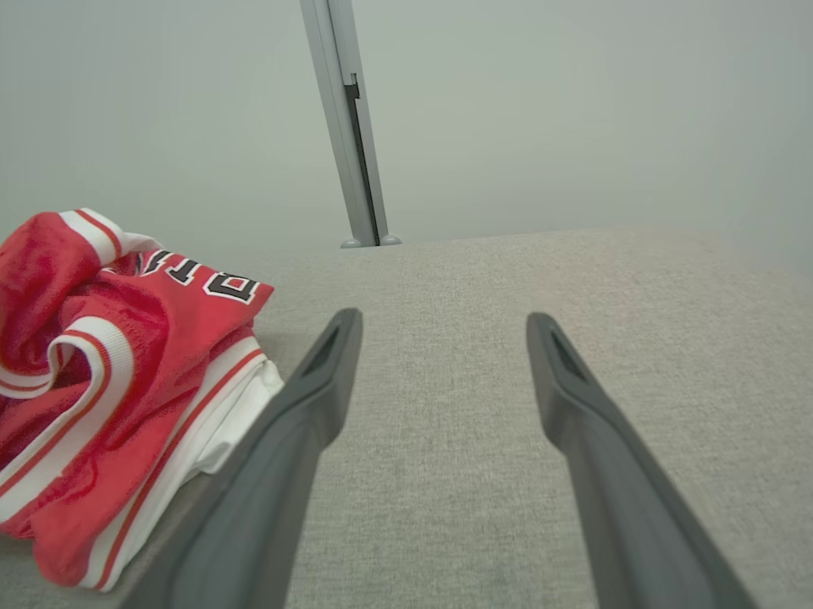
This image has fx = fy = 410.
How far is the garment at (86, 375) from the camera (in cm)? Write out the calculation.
Real size ≈ 14.6 cm
Edge pixels: (34, 540), (132, 234)
Size in pixels = √((132 − 34)² + (540 − 234)²) = 321 px
Depth = focal length × real size ÷ size in pixels = 410 × 14.6 ÷ 321 = 18.6 cm
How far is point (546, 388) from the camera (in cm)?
8.7
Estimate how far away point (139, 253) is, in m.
0.225
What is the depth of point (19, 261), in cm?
18.5
